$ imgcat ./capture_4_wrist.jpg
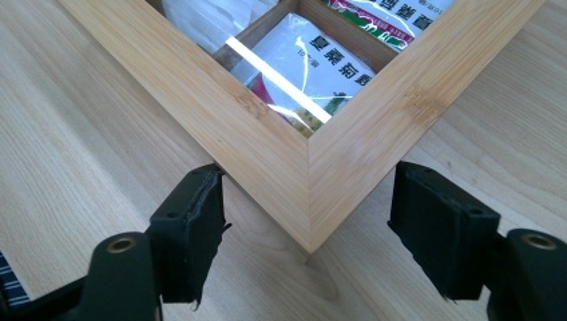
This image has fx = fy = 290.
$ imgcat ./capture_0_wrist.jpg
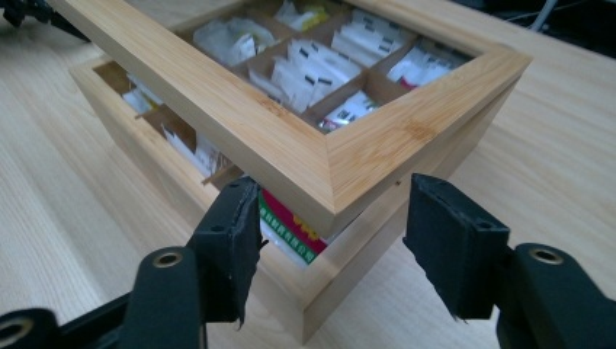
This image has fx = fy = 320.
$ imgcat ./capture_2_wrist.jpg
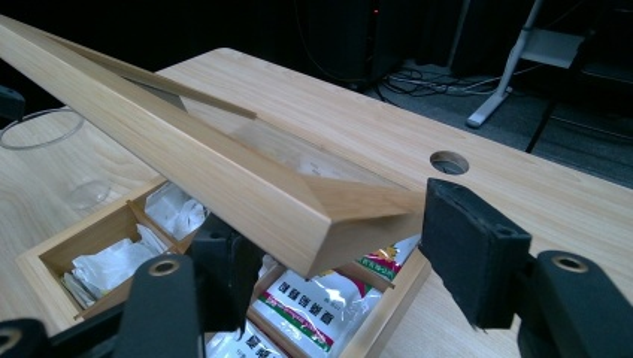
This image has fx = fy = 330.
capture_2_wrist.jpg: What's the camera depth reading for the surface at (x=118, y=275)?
23.7 centimeters
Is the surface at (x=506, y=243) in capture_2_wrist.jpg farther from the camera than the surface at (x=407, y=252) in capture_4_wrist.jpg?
No
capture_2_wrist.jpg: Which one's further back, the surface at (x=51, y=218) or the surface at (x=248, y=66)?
The surface at (x=248, y=66)
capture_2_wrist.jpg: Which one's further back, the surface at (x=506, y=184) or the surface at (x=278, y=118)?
The surface at (x=278, y=118)
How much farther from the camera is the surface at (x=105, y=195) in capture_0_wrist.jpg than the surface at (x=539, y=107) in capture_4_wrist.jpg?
5.7 centimeters
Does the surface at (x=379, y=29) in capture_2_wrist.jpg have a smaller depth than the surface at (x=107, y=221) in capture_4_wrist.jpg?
No
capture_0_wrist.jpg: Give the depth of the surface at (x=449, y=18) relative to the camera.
42.3 centimeters
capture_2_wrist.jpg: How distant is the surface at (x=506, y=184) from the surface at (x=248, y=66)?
48.2 centimeters
